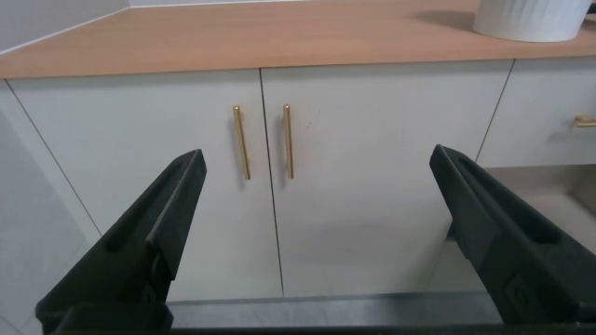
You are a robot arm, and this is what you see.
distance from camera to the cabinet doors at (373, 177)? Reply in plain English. From the viewpoint of this photo, the cabinet doors at (373, 177) is 60.8 cm away.
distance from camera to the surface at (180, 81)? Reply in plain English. From the viewpoint of this photo, the surface at (180, 81) is 48.1 cm away.
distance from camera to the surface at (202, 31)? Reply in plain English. From the viewpoint of this photo, the surface at (202, 31) is 61.6 cm away.
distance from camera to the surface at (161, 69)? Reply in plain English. From the viewpoint of this photo, the surface at (161, 69) is 46.4 cm away.
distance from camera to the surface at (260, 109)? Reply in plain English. From the viewpoint of this photo, the surface at (260, 109) is 51.3 cm away.
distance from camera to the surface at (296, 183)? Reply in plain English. From the viewpoint of this photo, the surface at (296, 183) is 61.4 cm away.
